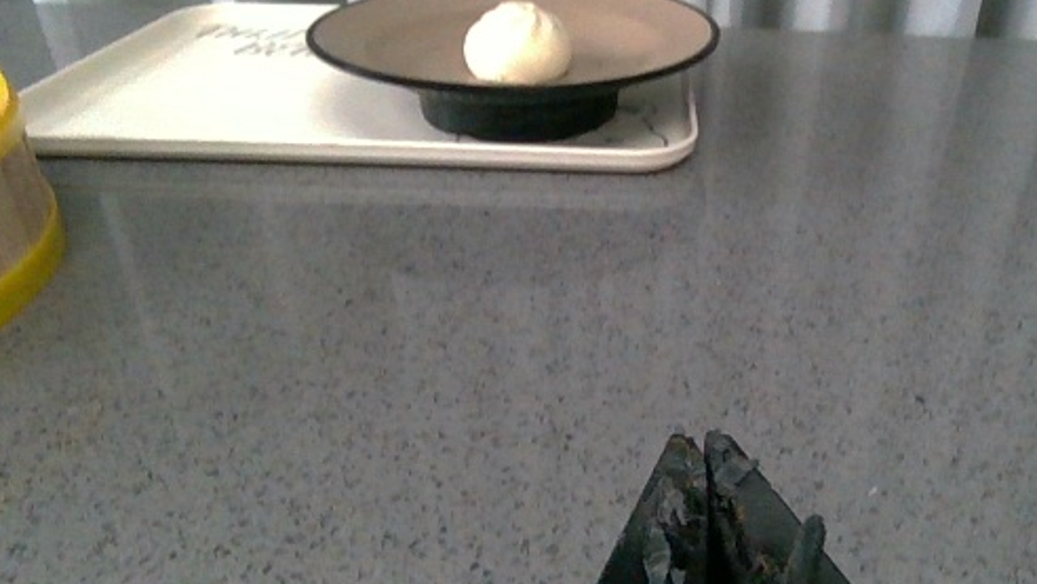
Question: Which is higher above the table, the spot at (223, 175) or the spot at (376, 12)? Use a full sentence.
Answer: Of the spot at (223, 175) and the spot at (376, 12), the spot at (376, 12) is higher.

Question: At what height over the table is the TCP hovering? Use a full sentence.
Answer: The fingertips are 103 mm off the table.

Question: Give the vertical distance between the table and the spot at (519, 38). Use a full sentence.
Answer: Relative to the table, the height of the spot at (519, 38) is 55 mm.

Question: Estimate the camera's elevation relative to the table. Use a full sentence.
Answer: The lens's height over the table is 173 mm.

